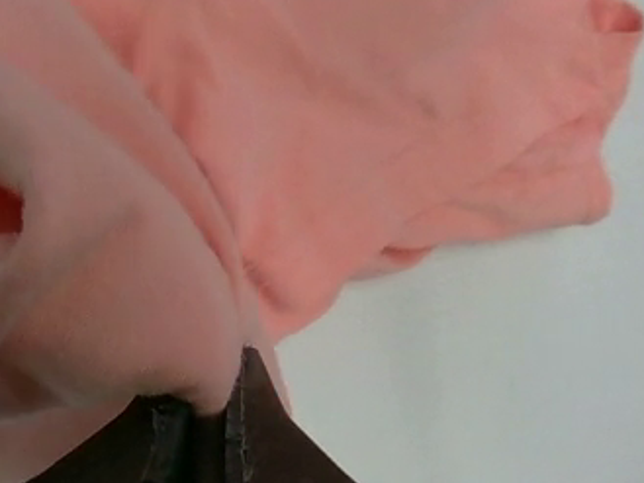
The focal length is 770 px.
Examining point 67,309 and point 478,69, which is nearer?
point 67,309

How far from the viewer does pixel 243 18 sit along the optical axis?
256 millimetres

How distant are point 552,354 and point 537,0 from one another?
17.9 cm

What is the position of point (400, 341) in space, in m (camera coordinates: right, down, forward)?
(0.034, 0.044, 0.344)

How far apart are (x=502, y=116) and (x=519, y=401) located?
0.155 m

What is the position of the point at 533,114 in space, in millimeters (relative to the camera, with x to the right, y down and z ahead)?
(86, -52, 330)

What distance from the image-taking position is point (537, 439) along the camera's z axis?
1.357 ft

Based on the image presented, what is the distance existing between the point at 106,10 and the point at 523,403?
283 mm

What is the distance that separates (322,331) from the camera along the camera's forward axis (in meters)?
0.318

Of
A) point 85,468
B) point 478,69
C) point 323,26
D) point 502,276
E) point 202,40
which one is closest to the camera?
point 85,468

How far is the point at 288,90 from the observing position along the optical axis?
270 mm

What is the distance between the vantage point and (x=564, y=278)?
39.5 centimetres

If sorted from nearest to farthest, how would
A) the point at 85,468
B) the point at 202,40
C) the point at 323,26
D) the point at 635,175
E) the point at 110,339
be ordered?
the point at 85,468 → the point at 110,339 → the point at 202,40 → the point at 323,26 → the point at 635,175

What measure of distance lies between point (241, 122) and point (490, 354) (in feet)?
0.612

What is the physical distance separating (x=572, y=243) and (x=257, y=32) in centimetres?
20.8

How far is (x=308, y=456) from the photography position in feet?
0.297

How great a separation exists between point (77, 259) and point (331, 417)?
0.745 ft

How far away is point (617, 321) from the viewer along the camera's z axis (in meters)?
0.428

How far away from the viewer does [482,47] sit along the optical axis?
0.308 metres

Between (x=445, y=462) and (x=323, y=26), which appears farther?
(x=445, y=462)

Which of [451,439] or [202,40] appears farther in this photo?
[451,439]

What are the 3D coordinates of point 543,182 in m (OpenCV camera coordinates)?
(0.095, -0.025, 0.347)

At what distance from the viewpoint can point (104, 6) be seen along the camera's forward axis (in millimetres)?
233
